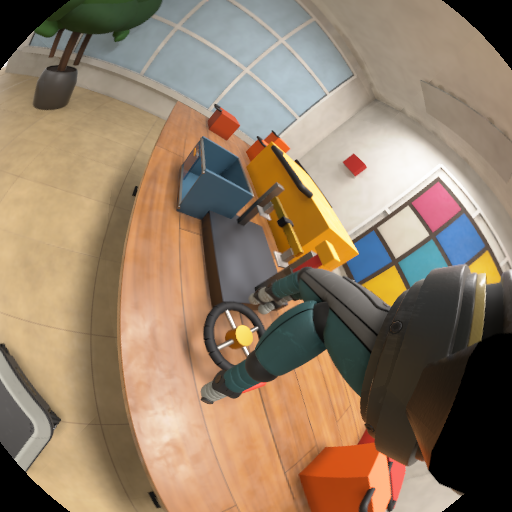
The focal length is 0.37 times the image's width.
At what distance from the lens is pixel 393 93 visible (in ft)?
5.952

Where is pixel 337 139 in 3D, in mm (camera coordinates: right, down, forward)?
(1633, -2334, 3084)

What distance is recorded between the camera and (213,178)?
369 millimetres

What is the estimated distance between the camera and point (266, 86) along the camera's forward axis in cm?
218.8

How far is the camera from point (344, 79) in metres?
2.119

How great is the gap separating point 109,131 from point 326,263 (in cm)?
241.9

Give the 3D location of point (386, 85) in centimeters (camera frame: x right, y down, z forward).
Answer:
(227.1, -296.7, 178.1)

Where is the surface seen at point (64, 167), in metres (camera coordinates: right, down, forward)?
(-1.473, -0.681, 0.813)

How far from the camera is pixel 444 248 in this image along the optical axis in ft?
4.912

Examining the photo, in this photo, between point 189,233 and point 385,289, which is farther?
point 385,289

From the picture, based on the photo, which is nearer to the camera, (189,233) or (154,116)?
(189,233)

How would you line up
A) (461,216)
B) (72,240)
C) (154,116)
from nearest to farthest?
1. (72,240)
2. (461,216)
3. (154,116)

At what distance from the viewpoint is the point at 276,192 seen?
1.429 feet

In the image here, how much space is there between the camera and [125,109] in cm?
169.6

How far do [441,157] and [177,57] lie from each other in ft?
13.586

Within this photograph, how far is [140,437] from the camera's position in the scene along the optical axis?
5.18 inches

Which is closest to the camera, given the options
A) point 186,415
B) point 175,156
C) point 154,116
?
point 186,415

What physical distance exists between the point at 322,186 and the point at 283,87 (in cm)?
192.6

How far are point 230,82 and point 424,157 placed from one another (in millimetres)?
3211

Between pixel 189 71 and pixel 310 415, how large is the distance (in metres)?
3.552

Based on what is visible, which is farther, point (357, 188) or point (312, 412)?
point (357, 188)

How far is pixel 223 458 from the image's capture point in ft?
0.572

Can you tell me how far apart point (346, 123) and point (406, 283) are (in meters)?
3.287
